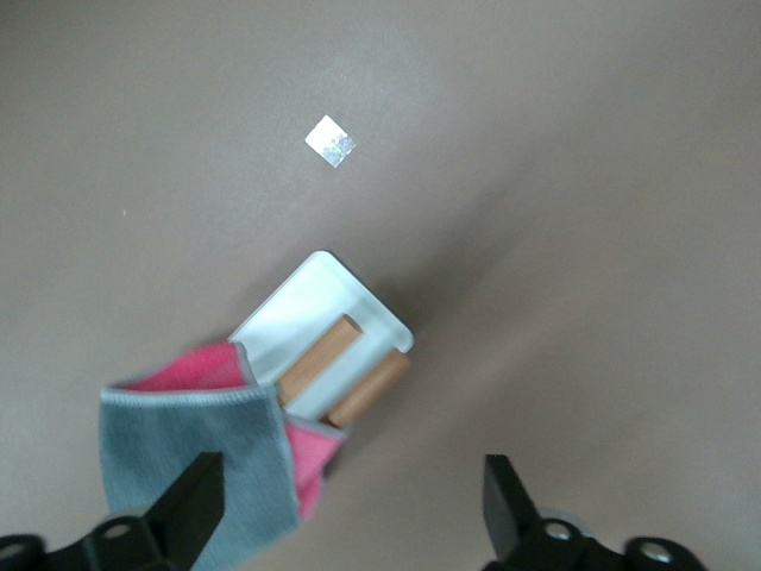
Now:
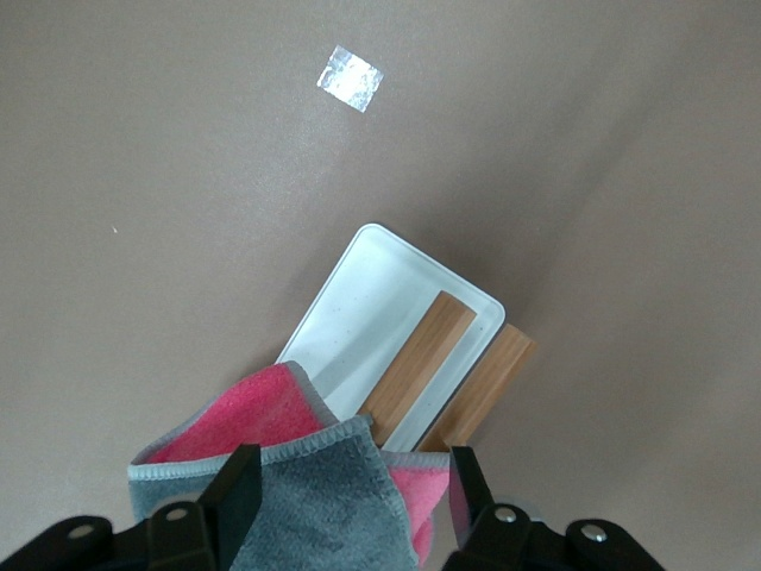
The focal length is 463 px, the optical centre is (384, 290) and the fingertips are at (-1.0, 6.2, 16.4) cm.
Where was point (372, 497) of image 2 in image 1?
[269, 440]
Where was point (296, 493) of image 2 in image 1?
[218, 426]
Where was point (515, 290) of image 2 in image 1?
[423, 324]
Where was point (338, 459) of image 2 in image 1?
[252, 411]
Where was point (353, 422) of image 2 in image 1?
[268, 389]
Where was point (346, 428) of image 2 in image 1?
[262, 392]
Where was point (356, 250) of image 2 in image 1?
[306, 268]
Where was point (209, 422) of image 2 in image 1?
[167, 372]
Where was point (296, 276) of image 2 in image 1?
[258, 278]
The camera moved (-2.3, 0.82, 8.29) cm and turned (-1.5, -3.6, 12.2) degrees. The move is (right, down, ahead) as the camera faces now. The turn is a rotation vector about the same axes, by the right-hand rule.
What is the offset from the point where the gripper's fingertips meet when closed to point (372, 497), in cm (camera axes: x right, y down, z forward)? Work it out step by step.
Same point in image 1: (269, 440)
Lens distortion: small
With the camera's turn undone = (269, 440) rotated by (1.5, 3.6, -12.2) degrees = (332, 443)
Shift in y = 443 - 497 = -54 px
Pixels from centre = 443 - 290 = 153 px
Depth = (focal length * move down - pixels from centre * move ahead) / shift = (463 * 0.82 - 153 * 8.29) / (-54) = (379.66 - 1268.37) / (-54) = -888.71 / (-54) = 16.5 cm
Right of the camera = (x - centre x) * depth / focal length = (372 - 384) * 16.5 / 463 = -0.4 cm
Down from the camera = (y - centre y) * depth / focal length = (497 - 290) * 16.5 / 463 = 7.4 cm
From the fingertips = (right, down, depth) - fingertips = (-0.4, 7.4, 16.5) - (-1.0, 6.2, 16.4) = (0.6, 1.2, 0.1) cm
Between the fingers? maybe
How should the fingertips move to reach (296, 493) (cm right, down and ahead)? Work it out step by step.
Same point in image 1: (218, 426)
Lens distortion: small
With the camera's turn undone = (218, 426) rotated by (1.5, 3.6, -12.2) degrees = (281, 439)
Shift in y = 439 - 493 = -54 px
Pixels from centre = 439 - 290 = 149 px
Depth = (focal length * move down - pixels from centre * move ahead) / shift = (463 * 0.82 - 149 * 8.29) / (-54) = (379.66 - 1235.21) / (-54) = -855.55 / (-54) = 15.8 cm
Right of the camera = (x - centre x) * depth / focal length = (296 - 384) * 15.8 / 463 = -3.0 cm
Down from the camera = (y - centre y) * depth / focal length = (493 - 290) * 15.8 / 463 = 6.9 cm
From the fingertips = (right, down, depth) - fingertips = (-3.0, 6.9, 15.8) - (-1.0, 6.2, 16.4) = (-2.0, 0.7, -0.6) cm
Between the fingers? maybe
